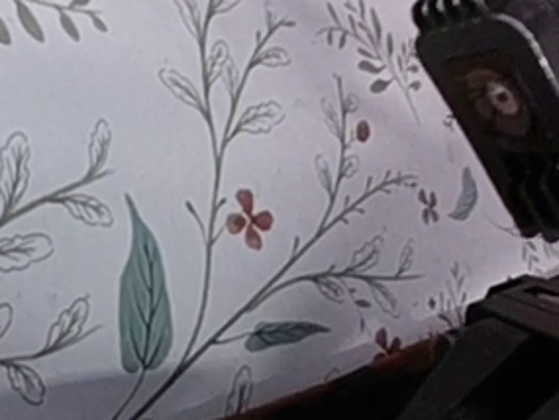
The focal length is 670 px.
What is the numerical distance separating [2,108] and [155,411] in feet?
0.220

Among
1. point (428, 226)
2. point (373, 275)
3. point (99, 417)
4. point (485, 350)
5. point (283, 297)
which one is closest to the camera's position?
point (99, 417)

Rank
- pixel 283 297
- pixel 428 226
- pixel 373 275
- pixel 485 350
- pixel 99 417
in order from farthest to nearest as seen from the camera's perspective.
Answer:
pixel 428 226
pixel 373 275
pixel 283 297
pixel 485 350
pixel 99 417

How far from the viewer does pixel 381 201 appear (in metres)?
0.199

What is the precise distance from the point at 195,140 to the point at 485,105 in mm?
65

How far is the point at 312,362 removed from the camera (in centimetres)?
16.5

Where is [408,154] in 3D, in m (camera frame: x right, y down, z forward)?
(0.042, -0.018, 0.216)

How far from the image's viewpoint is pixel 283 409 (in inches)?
5.92

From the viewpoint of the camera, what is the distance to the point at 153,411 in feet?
0.424

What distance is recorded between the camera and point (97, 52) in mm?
135

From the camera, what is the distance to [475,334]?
0.147 meters

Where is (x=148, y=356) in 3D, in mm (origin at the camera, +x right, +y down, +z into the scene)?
(-26, 29, 131)

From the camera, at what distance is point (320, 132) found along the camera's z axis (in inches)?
7.24

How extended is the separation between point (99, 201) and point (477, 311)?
95mm

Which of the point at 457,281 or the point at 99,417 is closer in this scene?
the point at 99,417

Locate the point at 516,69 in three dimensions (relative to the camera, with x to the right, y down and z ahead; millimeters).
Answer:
(39, -23, 105)

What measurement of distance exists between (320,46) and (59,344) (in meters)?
0.117

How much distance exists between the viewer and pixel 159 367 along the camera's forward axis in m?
0.132

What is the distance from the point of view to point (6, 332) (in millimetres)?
110

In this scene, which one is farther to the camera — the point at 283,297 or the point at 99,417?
the point at 283,297

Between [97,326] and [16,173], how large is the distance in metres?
0.033

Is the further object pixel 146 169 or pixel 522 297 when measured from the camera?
pixel 522 297

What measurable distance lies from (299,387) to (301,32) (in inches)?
3.82
